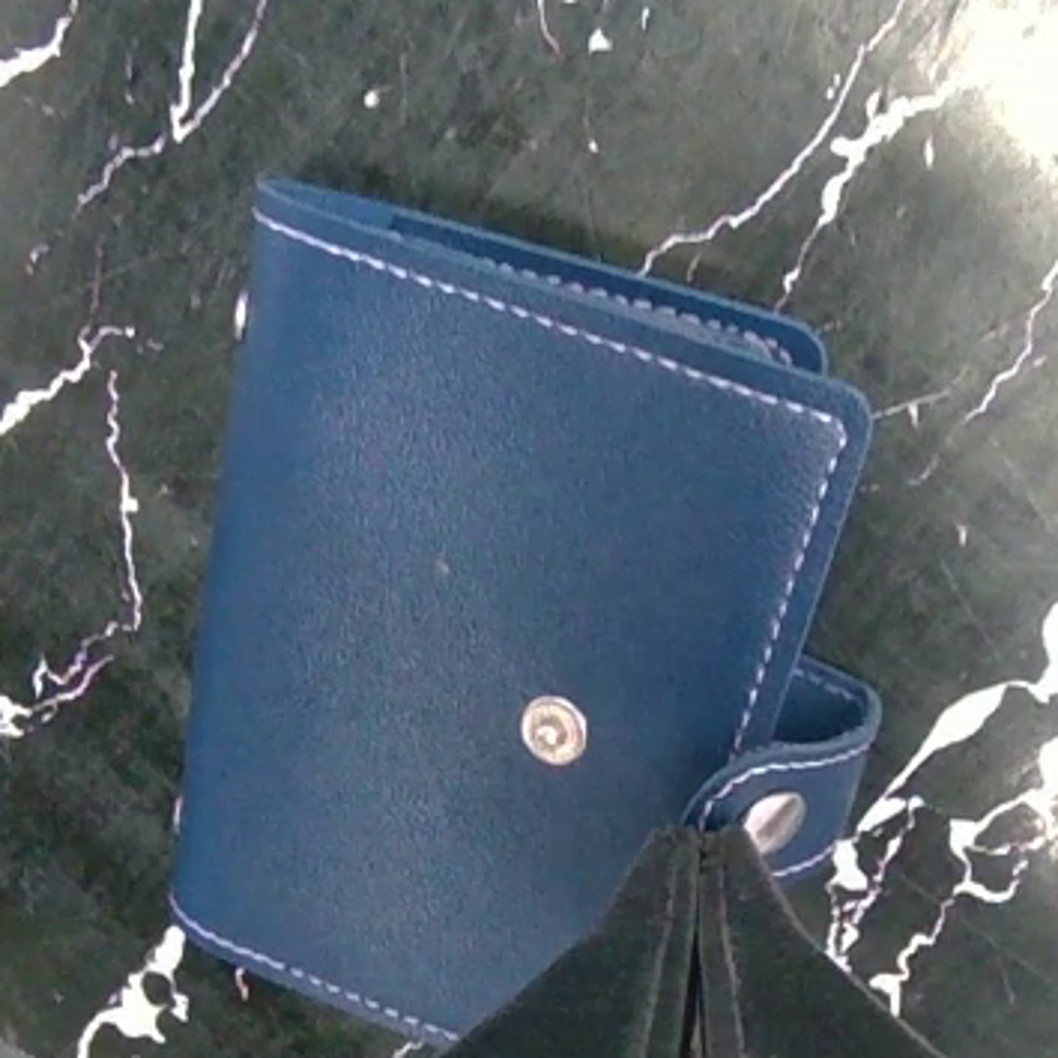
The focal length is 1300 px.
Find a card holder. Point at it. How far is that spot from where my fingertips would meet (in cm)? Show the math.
Where the fingertips would meet: at (644, 839), depth: about 14.9 cm
Card holder: at (539, 470), depth: about 15.2 cm
Ahead = object depth - fingertip depth = 15.2 - 14.9 = 0.3 cm
Right of the fingertips: about -1.2 cm
Down from the fingertips: about -4.3 cm
Straight-line distance = sqrt(ahead^2 + right^2 + down^2) = sqrt(0.3^2 + (-1.2)^2 + (-4.3)^2) = 4.5 cm
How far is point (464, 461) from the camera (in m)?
0.154
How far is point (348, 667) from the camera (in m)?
0.167
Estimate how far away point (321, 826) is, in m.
0.175
